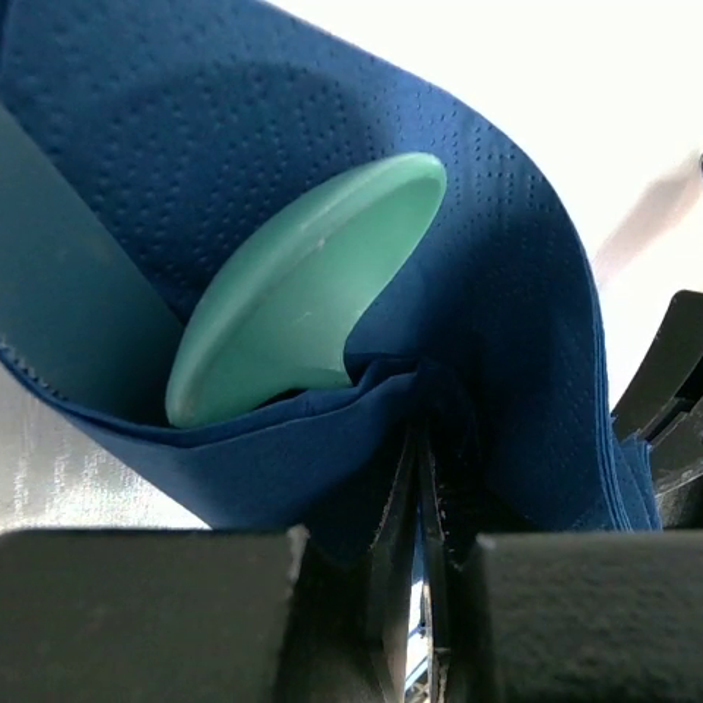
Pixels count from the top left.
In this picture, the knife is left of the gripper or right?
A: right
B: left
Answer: B
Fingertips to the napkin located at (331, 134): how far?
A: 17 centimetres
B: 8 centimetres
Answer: B
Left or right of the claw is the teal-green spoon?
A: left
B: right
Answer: A
